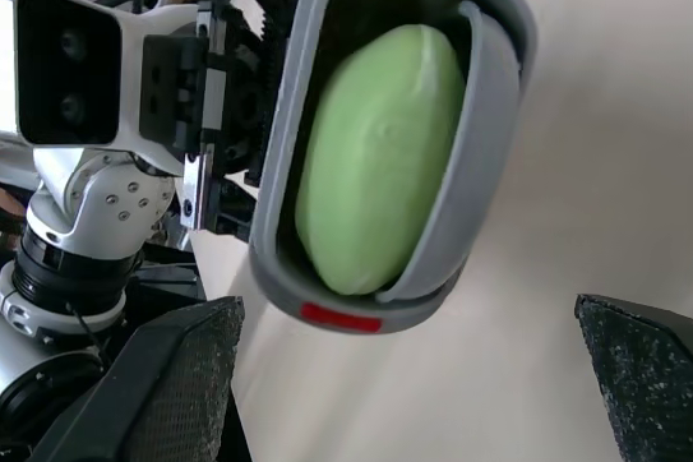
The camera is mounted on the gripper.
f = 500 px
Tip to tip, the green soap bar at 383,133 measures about 4.5 centimetres.
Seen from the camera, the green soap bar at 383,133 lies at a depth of 7.4 centimetres.
